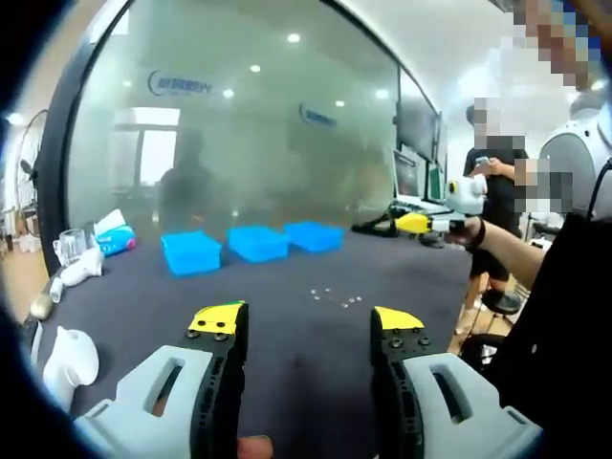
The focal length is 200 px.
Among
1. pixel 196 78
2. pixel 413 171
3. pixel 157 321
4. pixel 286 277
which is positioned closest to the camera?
pixel 157 321

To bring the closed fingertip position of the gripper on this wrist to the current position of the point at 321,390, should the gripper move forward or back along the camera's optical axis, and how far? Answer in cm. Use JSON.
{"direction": "forward", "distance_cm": 2.0}

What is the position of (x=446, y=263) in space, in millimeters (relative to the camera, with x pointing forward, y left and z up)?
(503, -398, -123)

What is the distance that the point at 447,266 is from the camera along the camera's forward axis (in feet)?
1.580

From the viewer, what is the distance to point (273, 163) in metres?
0.773

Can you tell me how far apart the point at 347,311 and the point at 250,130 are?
0.677 meters

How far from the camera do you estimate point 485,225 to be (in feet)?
0.941

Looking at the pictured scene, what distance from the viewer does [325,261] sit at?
50.7 centimetres

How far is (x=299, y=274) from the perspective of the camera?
0.419 metres

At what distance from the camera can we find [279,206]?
828 mm

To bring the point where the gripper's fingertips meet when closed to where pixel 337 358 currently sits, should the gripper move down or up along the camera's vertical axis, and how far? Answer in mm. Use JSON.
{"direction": "down", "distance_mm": 103}

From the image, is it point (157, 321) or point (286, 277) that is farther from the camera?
point (286, 277)

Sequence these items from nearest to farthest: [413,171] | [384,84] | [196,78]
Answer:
[196,78]
[413,171]
[384,84]

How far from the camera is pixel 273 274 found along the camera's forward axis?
1.336ft

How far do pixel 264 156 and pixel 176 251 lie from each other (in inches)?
20.57

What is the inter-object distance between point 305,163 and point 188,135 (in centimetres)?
51.1

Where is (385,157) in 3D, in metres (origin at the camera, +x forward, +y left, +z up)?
(1.350, -0.529, 0.468)

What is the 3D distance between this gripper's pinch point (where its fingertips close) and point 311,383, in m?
0.111

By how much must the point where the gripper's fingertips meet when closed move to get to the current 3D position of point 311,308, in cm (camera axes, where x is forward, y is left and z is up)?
(17.1, -0.1, -8.3)

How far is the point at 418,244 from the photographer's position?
2.362ft

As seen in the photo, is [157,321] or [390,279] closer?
[157,321]

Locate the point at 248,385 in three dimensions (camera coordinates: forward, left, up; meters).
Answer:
(0.140, 0.061, -0.156)

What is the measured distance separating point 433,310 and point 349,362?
0.627 feet

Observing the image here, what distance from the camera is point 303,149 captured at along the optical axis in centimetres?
86.0

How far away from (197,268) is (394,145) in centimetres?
153.7

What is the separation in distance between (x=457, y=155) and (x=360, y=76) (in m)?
2.004

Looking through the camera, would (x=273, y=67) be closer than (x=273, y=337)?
No
